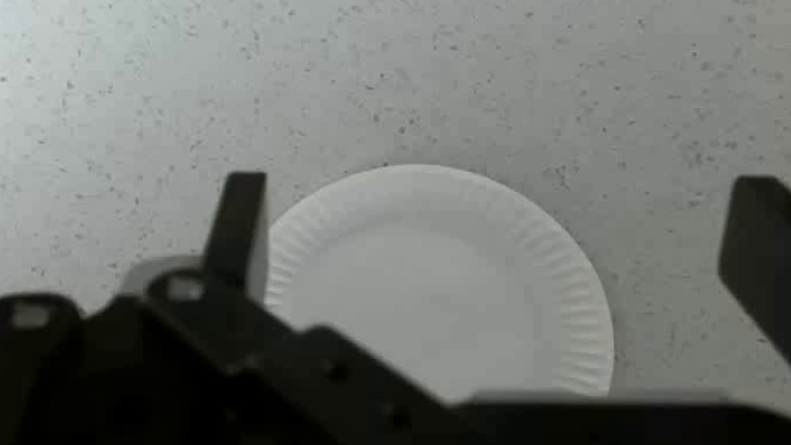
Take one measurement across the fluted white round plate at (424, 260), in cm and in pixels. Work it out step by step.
Actual size ≈ 20.6 cm
Edges: (296, 204), (613, 360)
Apparent size = √((613 − 296)² + (360 − 204)²) = 353 px
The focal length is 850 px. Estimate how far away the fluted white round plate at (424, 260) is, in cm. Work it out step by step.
Depth = focal length × actual size / apparent size = 850 × 20.6 / 353 = 49.6 cm
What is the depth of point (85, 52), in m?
0.490
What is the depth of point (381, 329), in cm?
51.2
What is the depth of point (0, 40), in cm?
49.3
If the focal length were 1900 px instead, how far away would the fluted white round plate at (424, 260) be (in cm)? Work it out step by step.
Depth = focal length × actual size / apparent size = 1900 × 20.6 / 353 = 110.9 cm
